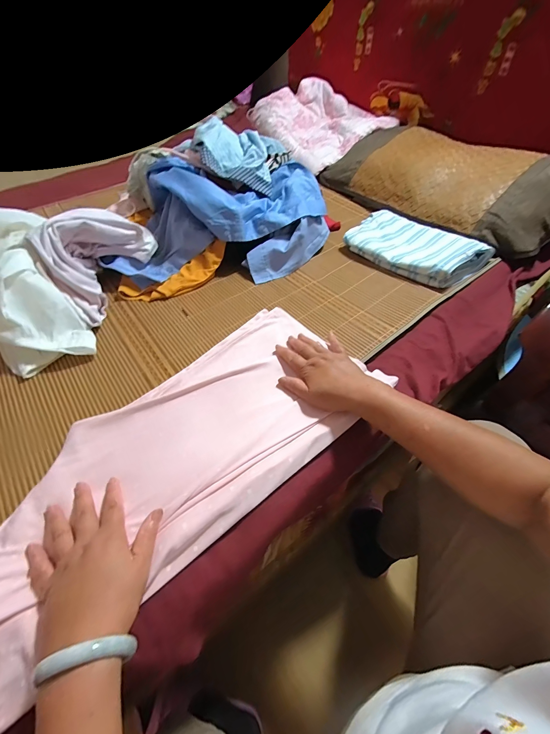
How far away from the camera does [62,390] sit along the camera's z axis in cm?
48.8

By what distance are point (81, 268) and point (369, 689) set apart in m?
1.00

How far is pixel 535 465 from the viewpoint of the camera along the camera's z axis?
31.0 cm

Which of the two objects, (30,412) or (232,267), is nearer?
(30,412)

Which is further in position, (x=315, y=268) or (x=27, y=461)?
(x=315, y=268)

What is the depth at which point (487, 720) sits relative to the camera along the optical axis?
0.650ft

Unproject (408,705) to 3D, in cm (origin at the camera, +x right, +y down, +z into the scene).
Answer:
(13.2, 33.5, 29.8)

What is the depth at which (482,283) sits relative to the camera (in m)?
0.61

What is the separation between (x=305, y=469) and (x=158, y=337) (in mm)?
349

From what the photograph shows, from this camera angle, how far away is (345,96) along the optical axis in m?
1.10

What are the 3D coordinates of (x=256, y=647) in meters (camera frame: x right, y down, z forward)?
(-0.036, 0.558, 0.599)

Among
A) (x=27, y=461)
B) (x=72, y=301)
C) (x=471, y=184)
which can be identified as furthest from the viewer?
(x=471, y=184)

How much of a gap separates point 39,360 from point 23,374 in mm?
31

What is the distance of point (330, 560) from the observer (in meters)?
0.68

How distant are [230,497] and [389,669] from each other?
1.932ft

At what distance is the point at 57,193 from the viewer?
3.431 feet

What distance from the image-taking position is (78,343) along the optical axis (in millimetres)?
504

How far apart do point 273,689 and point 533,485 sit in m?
0.63

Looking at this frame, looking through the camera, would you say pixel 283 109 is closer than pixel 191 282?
No

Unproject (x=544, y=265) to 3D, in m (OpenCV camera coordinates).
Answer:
(0.589, -0.222, 0.657)

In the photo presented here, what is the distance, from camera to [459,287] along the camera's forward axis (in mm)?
599

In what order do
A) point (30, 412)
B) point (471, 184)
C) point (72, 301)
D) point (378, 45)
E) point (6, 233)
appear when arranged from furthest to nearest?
1. point (378, 45)
2. point (471, 184)
3. point (6, 233)
4. point (72, 301)
5. point (30, 412)

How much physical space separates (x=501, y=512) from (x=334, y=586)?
0.50 m
